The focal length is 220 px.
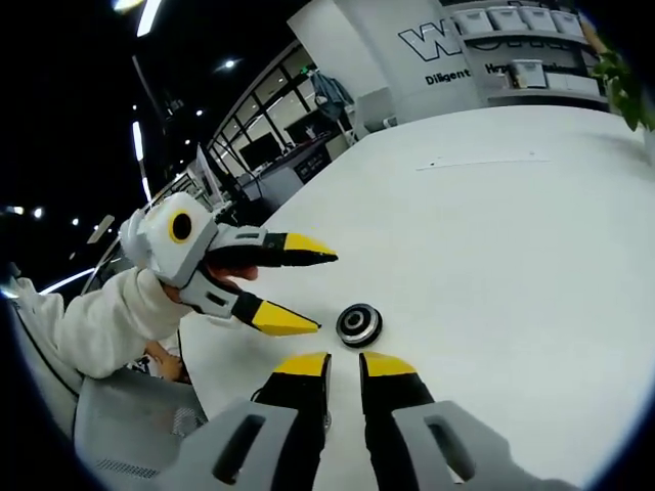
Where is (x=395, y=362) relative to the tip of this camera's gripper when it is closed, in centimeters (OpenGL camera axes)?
(2.3, 0.9, 3.6)

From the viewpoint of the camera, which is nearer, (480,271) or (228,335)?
(480,271)

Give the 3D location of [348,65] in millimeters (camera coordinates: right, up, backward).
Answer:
(109, 2059, -1751)

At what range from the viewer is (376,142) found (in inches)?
31.21

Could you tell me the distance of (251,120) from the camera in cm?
379.0

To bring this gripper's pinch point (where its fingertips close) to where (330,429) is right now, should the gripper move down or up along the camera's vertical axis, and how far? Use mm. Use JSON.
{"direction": "down", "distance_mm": 86}

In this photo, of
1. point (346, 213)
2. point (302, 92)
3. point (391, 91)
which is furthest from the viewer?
point (302, 92)

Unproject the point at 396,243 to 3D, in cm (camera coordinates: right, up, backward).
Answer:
(7.5, 0.9, -27.5)

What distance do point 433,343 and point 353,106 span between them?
261.4 cm

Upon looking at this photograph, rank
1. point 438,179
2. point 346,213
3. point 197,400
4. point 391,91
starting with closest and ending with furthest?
point 197,400 < point 438,179 < point 346,213 < point 391,91

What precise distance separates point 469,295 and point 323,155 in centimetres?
233.0

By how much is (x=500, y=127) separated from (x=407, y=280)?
1.844 feet

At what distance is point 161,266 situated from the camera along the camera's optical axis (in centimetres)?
13.3

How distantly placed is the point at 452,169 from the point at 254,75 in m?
4.219

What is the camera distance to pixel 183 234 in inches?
5.87

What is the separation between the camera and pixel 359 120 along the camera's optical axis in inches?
86.29

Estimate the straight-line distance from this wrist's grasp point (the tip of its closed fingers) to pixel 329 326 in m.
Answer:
0.104

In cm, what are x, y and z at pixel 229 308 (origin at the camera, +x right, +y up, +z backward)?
(-8.7, -4.6, -15.4)

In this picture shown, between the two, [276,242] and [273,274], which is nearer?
[276,242]

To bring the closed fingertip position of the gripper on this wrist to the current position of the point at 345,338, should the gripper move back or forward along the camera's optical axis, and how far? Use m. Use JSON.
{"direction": "forward", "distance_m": 0.060}

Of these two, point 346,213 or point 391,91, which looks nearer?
point 346,213

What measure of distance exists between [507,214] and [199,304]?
345 millimetres

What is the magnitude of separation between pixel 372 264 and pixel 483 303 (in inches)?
5.73

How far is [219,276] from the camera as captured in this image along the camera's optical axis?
0.211 metres

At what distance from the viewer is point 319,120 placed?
7.537ft

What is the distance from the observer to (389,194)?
388 mm

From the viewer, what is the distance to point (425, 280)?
20.9 cm
